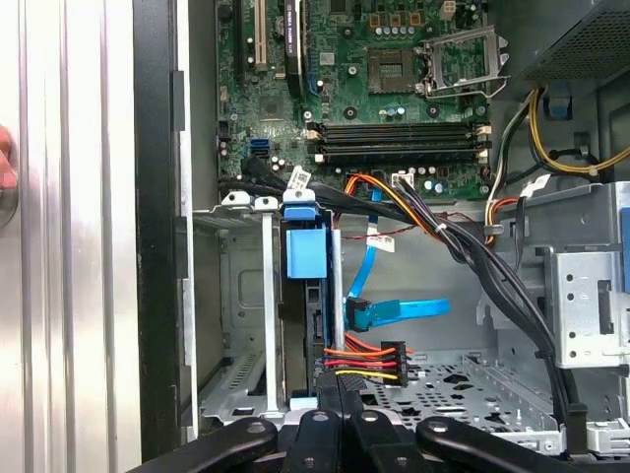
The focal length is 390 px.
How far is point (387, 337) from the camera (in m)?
0.366
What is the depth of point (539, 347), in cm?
23.6
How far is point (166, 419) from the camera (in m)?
0.192
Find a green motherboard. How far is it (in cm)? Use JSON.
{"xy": [361, 66], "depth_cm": 35.5}
